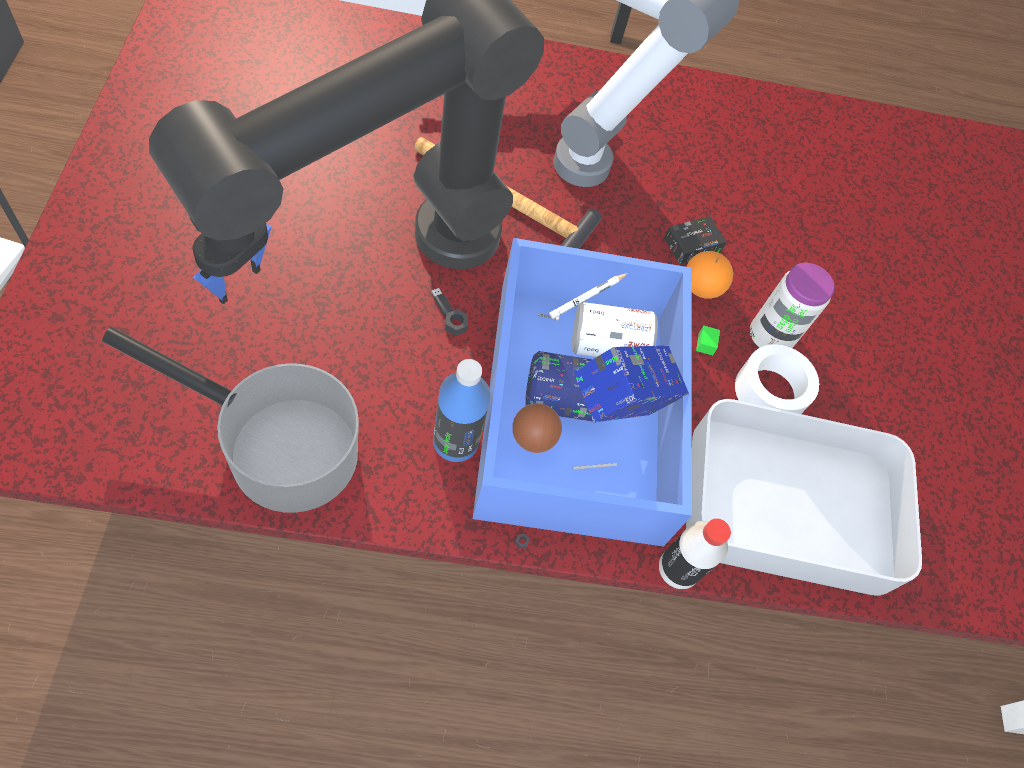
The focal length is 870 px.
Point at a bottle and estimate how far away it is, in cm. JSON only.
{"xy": [695, 553], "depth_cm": 104.7}
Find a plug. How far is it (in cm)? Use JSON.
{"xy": [442, 301], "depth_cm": 129.7}
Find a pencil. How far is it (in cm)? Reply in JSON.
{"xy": [586, 296], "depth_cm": 121.9}
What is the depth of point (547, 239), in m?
1.392
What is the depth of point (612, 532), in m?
1.141
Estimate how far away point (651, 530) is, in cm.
112.0
